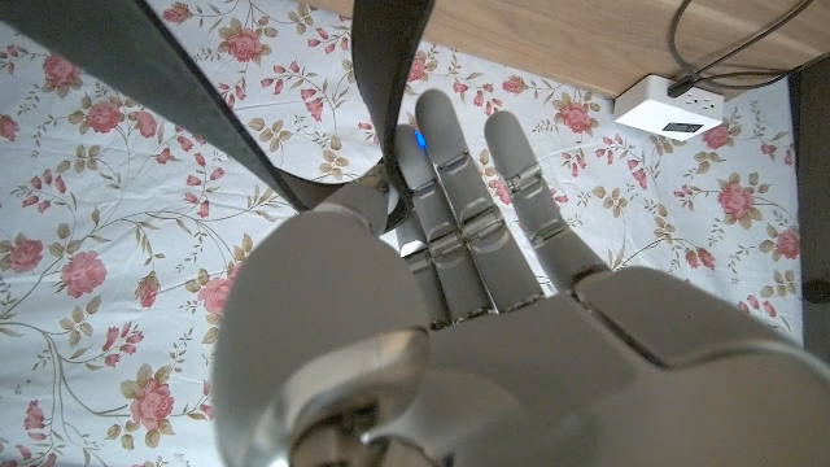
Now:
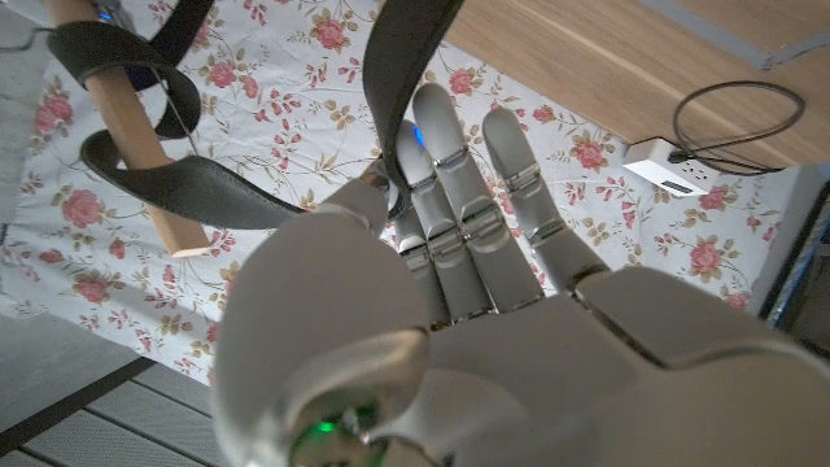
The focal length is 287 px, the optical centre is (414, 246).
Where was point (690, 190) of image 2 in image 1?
[699, 125]
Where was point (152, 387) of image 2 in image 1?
out of view
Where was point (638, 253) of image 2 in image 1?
[664, 214]
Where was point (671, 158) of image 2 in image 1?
[671, 92]
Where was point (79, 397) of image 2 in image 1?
out of view
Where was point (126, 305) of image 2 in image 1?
out of view
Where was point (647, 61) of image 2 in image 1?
out of view
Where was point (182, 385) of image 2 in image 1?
out of view
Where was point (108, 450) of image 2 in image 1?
out of view
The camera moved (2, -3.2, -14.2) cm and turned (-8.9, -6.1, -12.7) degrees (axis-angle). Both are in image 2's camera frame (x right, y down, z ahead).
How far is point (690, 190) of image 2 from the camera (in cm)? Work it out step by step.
Same point in image 1: (699, 125)
Lens distortion: small, but non-square pixels can throw off triangulation
Depth by eye ≈ 48.3 cm
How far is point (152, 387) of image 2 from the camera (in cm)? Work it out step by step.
Same point in image 1: out of view, so can't triangulate
Depth by eye ≈ 129.4 cm
